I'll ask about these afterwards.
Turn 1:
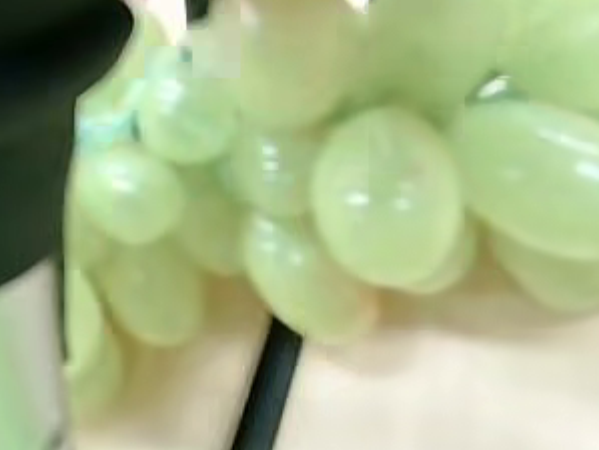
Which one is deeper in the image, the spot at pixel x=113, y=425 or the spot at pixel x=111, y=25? The spot at pixel x=113, y=425.
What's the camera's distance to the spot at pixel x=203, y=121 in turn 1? 12.8 centimeters.
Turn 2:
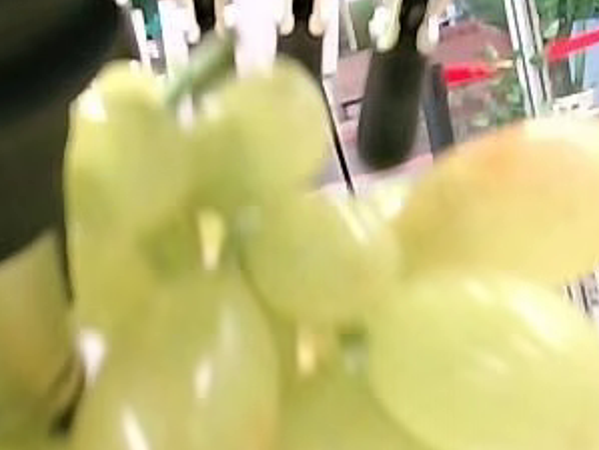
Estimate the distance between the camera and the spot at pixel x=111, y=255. 10.6 centimeters.
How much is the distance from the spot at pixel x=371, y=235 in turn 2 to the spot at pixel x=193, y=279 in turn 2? 2.8 centimeters.
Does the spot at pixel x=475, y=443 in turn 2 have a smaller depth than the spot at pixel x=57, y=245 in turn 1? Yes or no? No.
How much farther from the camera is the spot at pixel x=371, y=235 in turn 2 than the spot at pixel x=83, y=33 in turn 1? 4.2 centimeters.
